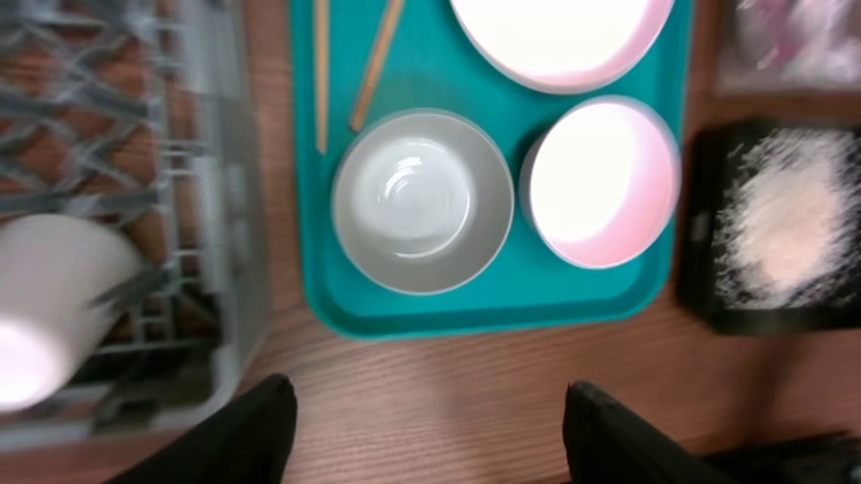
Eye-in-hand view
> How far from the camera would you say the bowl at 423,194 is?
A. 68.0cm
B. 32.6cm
B. 32.6cm
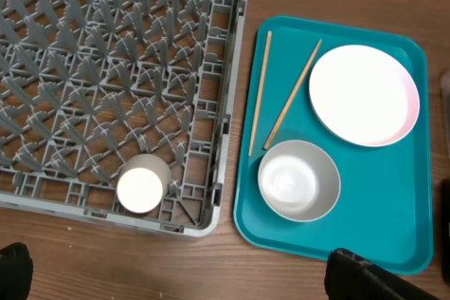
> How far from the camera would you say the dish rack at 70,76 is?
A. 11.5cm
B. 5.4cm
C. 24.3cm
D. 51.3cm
D. 51.3cm
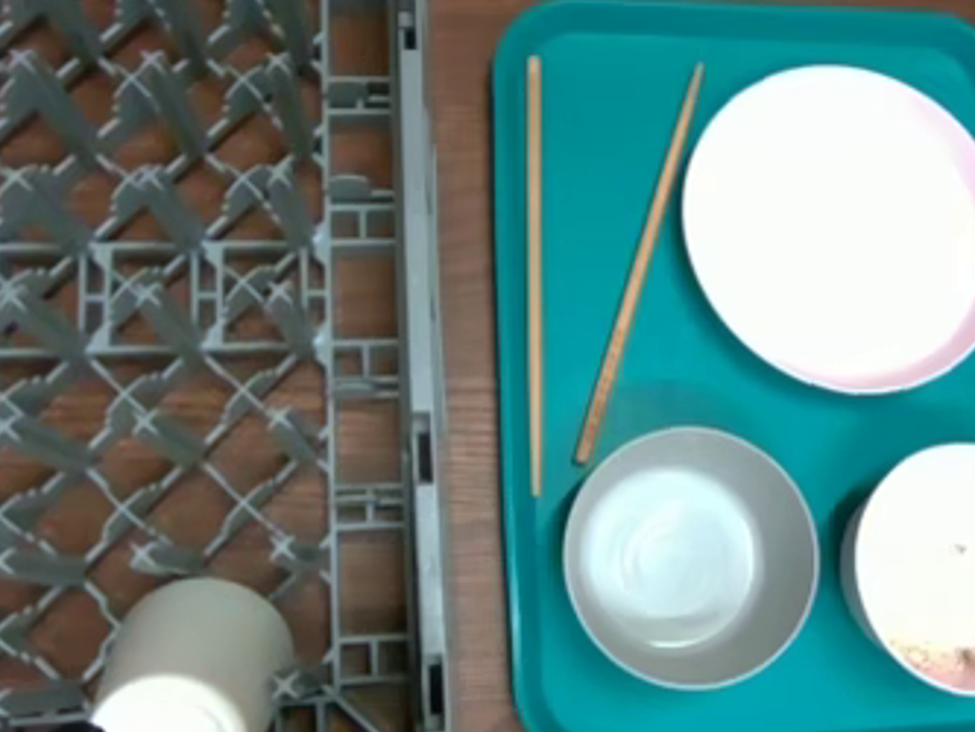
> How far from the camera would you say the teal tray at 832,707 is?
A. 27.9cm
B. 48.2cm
B. 48.2cm
